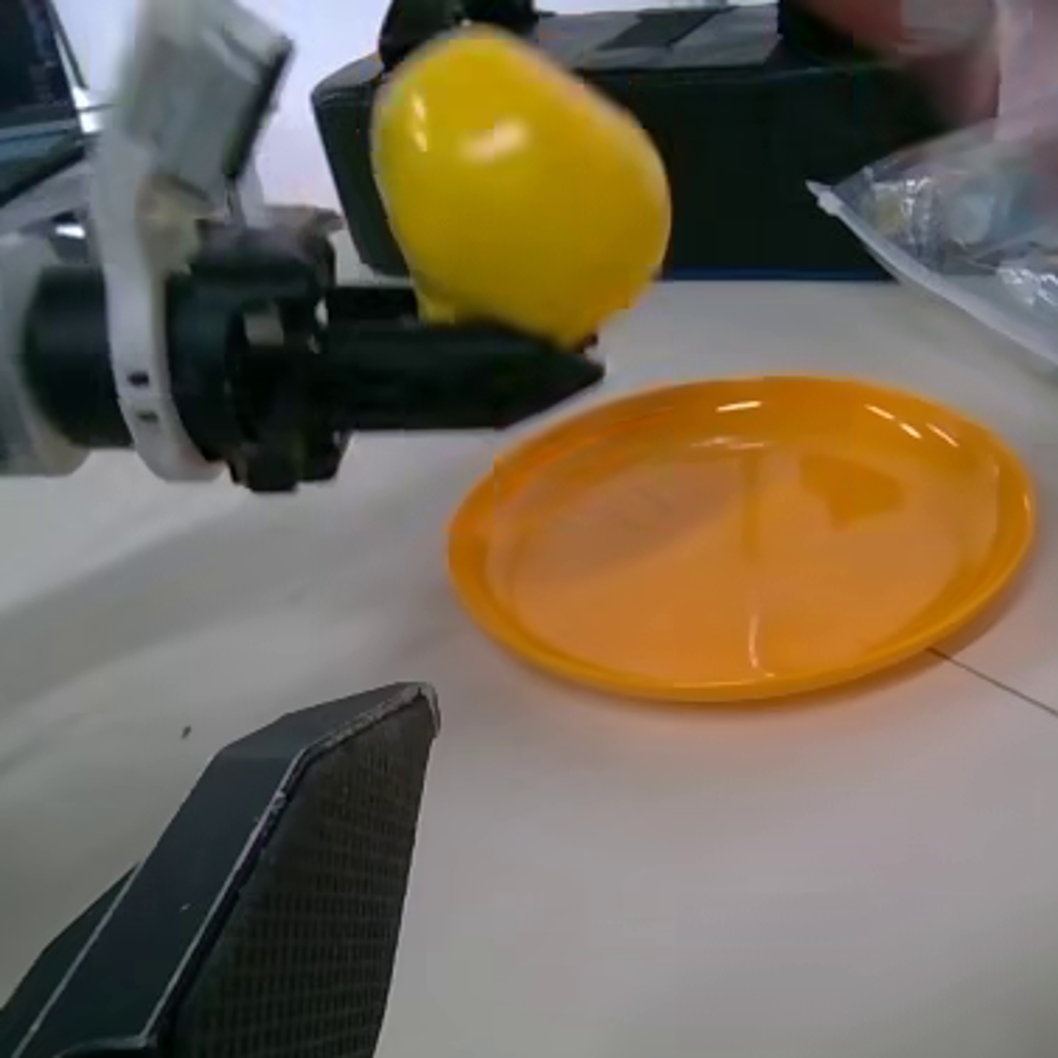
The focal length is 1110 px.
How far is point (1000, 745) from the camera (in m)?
0.295
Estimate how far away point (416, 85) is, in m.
0.275
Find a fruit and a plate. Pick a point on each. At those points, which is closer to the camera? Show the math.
Fruit: at (523, 186), depth: about 27.6 cm
Plate: at (747, 529), depth: about 39.2 cm
Depths: 27.6 < 39.2
Closer: fruit
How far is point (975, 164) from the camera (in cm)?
51.3
